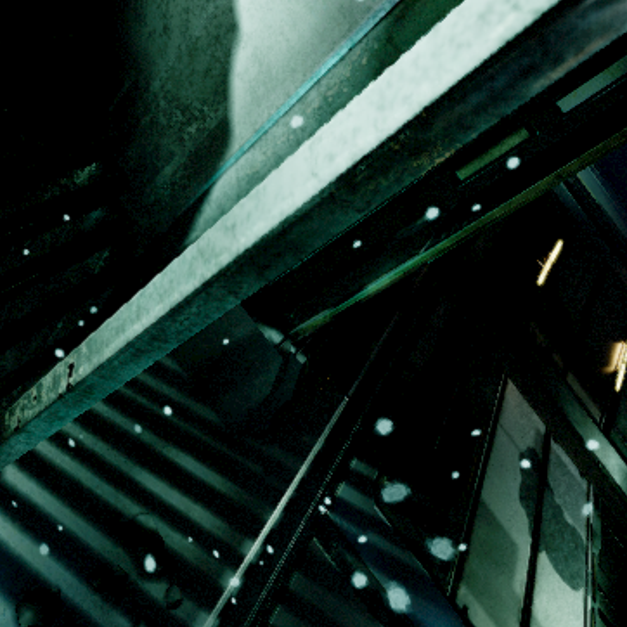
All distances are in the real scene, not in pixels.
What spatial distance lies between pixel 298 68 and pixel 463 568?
10.9ft

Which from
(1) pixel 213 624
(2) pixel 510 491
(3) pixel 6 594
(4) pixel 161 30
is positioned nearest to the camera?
(3) pixel 6 594

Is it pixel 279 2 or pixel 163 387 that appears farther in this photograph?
pixel 163 387

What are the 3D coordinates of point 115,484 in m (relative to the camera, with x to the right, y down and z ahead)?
(-0.87, 0.74, 2.31)

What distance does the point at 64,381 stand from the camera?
1.03m

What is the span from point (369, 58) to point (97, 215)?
1.36 meters

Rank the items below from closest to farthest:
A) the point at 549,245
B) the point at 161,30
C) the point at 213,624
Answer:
the point at 161,30 < the point at 213,624 < the point at 549,245

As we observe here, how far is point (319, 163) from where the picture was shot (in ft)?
2.11

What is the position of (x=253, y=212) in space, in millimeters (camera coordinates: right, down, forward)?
(-82, -131, 711)

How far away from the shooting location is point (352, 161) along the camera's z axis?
61cm

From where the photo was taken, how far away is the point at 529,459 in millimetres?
5288

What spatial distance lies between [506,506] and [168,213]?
11.8 ft

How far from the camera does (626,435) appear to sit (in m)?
7.02

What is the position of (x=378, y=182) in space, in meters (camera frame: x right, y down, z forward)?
(0.07, -0.15, 0.64)

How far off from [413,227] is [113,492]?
1641mm

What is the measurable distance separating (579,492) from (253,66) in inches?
206

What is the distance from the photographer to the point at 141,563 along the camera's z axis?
7.26ft

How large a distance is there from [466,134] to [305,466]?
9.31 feet

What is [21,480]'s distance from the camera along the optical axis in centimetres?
202

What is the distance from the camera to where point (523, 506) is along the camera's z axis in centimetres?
484

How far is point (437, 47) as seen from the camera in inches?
22.0

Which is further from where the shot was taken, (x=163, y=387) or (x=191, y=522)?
(x=163, y=387)
